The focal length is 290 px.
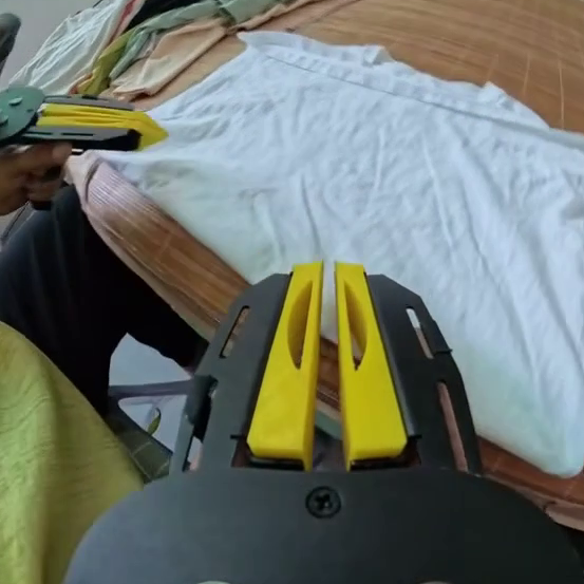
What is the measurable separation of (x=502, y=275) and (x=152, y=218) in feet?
1.025

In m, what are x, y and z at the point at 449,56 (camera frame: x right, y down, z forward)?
(0.251, -0.397, 0.348)

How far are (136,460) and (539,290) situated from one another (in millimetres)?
396

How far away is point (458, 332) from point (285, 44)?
0.506 meters

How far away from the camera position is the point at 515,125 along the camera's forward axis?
248 millimetres

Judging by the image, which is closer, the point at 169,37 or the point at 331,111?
the point at 331,111

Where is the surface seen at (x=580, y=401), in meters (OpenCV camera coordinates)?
(0.171, 0.071, 0.114)

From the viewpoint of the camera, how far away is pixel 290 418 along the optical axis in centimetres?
6.6

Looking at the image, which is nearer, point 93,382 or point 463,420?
point 463,420

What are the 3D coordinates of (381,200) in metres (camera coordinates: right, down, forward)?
(0.076, -0.080, 0.237)

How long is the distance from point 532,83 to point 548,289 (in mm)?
416

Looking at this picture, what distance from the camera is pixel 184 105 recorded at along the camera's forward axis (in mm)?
357

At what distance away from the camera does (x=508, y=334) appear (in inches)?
6.11

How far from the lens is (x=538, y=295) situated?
0.158 meters

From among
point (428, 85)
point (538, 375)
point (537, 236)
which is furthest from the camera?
point (428, 85)

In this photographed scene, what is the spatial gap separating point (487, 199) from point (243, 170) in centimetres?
23.2

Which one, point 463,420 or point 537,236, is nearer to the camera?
point 463,420

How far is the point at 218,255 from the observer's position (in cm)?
22.2

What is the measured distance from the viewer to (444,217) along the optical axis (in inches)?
8.56

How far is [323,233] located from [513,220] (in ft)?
0.549

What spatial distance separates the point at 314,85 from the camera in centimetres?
34.4

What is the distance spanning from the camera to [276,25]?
49.3cm

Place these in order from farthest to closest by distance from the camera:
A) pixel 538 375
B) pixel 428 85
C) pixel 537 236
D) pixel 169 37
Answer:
pixel 169 37 → pixel 428 85 → pixel 537 236 → pixel 538 375
